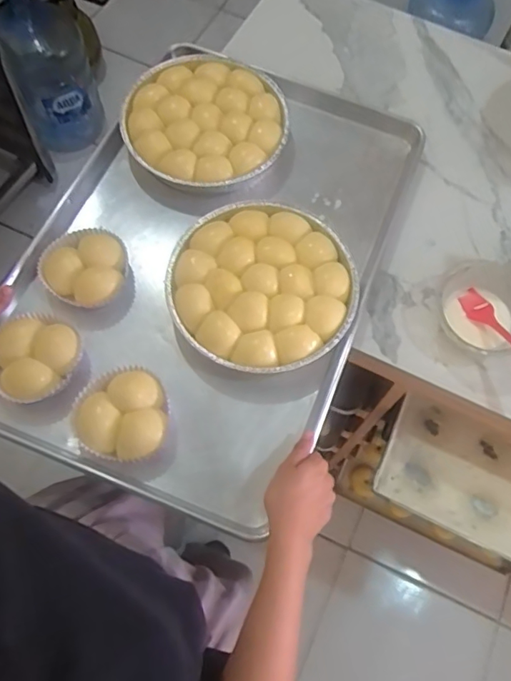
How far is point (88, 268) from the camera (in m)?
0.60
